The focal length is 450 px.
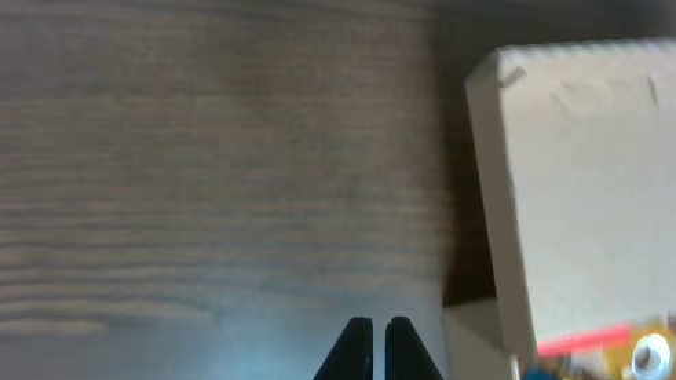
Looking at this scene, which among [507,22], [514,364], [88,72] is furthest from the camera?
[507,22]

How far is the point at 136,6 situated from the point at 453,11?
21.2cm

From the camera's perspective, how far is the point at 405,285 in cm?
30.8

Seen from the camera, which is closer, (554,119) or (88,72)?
(554,119)

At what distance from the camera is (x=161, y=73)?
0.29 metres

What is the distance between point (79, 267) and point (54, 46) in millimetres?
135

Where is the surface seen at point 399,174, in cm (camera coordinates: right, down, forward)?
(4.4, -1.1, 30.9)

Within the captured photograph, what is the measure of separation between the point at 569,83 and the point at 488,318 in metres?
0.15

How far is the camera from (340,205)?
303 millimetres

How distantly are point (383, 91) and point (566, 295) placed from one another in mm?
174

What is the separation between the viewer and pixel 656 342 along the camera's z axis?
31.7 cm

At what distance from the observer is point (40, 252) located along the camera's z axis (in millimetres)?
281

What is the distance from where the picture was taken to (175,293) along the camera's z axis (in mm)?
289

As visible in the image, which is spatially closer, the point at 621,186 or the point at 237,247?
the point at 621,186

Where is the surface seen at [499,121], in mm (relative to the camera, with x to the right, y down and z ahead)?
(77, -33, 207)

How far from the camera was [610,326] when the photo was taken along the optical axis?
222 mm

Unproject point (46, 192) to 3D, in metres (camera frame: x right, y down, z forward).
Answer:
(-0.174, 0.001, 0.281)

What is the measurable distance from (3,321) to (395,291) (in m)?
0.24

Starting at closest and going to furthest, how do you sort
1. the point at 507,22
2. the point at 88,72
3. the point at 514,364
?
the point at 514,364, the point at 88,72, the point at 507,22

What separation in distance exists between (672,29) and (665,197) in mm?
201

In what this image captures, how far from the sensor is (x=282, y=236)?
298 millimetres

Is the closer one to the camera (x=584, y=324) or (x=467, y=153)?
(x=584, y=324)

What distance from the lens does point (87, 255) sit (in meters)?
0.28
